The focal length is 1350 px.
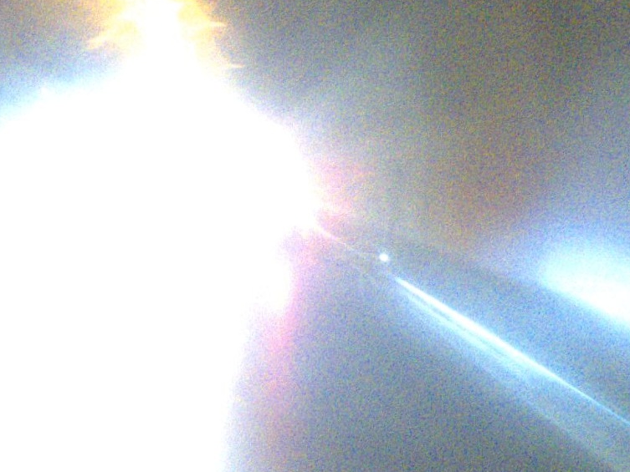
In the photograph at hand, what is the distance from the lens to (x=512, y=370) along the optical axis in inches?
427

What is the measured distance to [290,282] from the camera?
86.9 feet

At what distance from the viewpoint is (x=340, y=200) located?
2650cm

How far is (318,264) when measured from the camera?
26399 mm

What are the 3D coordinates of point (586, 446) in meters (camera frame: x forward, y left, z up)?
(7.84, -1.55, -1.15)

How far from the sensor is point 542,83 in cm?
1724

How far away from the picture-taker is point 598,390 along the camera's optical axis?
9.36 metres

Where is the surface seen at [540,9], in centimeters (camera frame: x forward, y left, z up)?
(1690, -283, 271)

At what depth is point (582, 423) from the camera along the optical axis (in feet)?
27.9

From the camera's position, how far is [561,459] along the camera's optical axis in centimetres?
745

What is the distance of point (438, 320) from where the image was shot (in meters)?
14.4

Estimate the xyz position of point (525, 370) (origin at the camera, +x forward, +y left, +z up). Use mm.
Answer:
(10551, -1621, -987)
